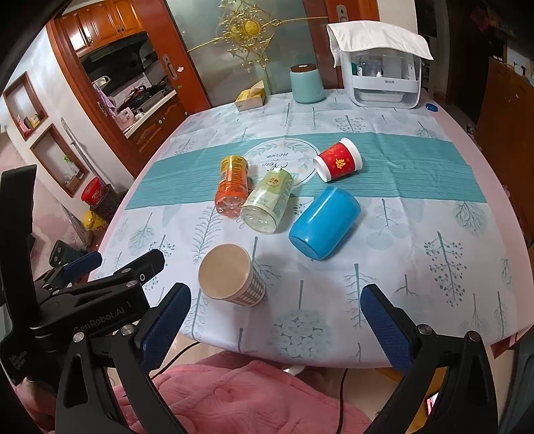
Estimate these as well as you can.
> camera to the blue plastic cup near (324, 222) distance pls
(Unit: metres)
About 0.281 metres.
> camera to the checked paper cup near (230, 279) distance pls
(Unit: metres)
About 0.231 metres.
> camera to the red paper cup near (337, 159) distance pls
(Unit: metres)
About 0.354 metres.
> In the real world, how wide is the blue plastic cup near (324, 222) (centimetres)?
About 7.1 centimetres.
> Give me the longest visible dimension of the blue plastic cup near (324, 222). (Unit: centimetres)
About 11.5 centimetres.
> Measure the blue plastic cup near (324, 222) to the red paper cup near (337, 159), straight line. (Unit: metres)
About 0.148 metres.
